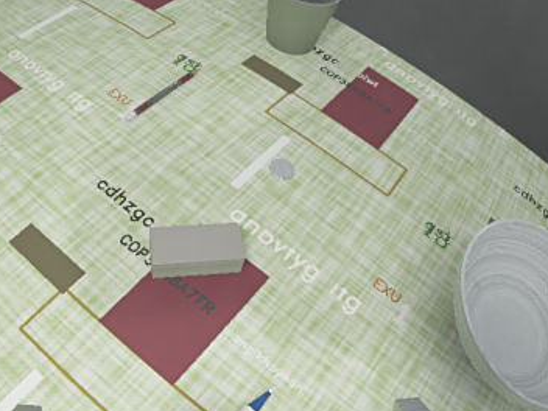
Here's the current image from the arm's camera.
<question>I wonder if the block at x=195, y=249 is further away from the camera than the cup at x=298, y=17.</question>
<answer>nope</answer>
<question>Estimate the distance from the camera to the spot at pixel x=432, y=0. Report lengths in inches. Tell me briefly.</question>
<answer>Depth: 100.1in.</answer>
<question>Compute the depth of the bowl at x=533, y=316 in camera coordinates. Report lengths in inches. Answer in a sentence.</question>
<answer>I'd say 17.2in.</answer>
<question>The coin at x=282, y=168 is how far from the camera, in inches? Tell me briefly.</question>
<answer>18.4in.</answer>
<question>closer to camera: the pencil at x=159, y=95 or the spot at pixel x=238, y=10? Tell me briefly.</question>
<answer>Going with the pencil at x=159, y=95.</answer>
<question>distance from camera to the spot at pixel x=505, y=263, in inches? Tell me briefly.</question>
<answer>Depth: 17.6in.</answer>
